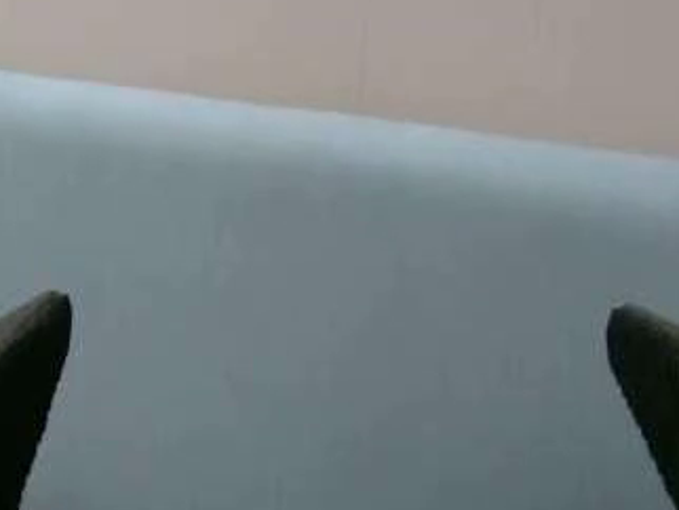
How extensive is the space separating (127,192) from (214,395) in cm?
18.4

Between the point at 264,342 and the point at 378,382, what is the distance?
124mm

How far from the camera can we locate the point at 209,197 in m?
0.701

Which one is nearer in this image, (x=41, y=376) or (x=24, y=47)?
(x=41, y=376)

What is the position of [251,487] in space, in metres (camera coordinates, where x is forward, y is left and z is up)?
(0.727, 0.096, -0.191)

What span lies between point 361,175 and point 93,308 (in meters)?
0.301

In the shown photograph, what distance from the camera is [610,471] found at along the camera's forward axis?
735mm

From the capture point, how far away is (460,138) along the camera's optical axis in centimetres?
74.6

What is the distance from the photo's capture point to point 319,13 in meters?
0.808

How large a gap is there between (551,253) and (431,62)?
0.739 feet

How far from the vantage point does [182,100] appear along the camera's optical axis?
28.68 inches

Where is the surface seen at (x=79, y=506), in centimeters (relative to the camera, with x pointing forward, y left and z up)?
(72.4, 29.1, -21.1)

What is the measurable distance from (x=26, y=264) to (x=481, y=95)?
534mm

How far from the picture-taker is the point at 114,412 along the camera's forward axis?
2.351ft

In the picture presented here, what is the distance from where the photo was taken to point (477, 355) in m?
0.722

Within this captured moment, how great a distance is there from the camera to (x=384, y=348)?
719mm

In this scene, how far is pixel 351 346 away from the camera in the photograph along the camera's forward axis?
0.717m

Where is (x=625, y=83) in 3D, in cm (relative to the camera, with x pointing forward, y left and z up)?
(82.8, -32.7, 14.6)

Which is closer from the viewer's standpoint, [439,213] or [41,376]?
[41,376]

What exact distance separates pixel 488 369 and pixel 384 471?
5.33 inches
